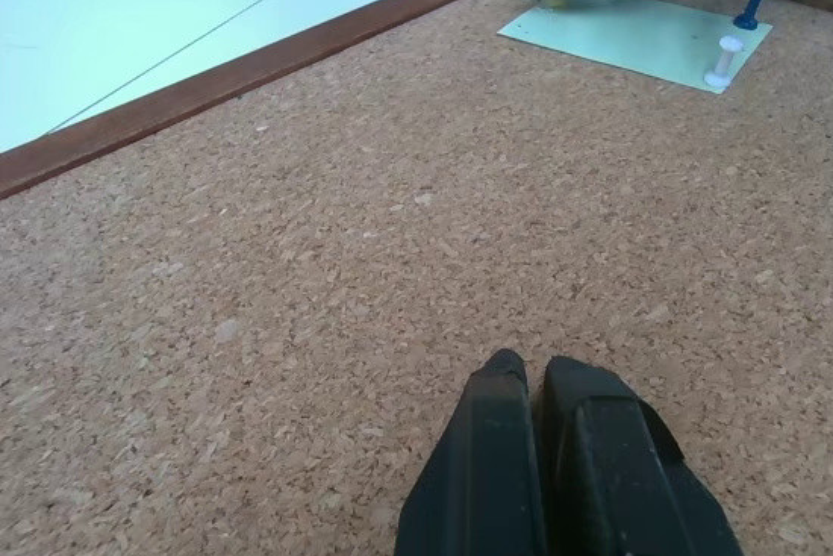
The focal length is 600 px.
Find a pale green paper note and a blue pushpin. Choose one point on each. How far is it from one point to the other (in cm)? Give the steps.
Pale green paper note: at (644, 35), depth ≈ 18.7 cm
Blue pushpin: at (745, 20), depth ≈ 18.7 cm
Difference in the image plane ≈ 3.3 cm
Depth difference = 18.7 − 18.7 = 0.0 cm
Distance = √(difference in the image plane² + depth difference²) = √(3.3² + 0.0²) = 3.3 cm
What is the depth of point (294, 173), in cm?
14.8
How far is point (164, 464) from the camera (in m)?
0.10
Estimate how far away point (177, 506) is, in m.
0.09
